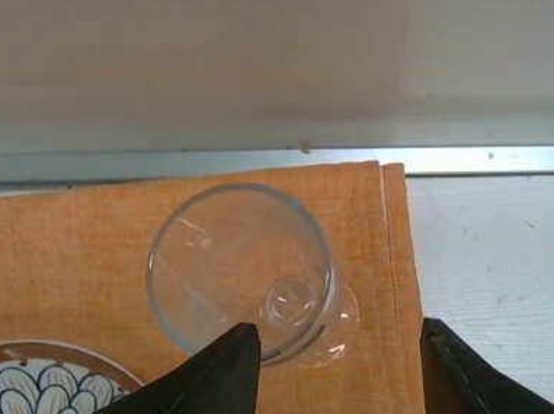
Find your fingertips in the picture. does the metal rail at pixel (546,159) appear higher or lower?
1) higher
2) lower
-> 1
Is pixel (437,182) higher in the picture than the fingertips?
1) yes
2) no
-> 1
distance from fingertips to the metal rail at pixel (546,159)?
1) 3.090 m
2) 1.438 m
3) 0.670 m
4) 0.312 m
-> 4
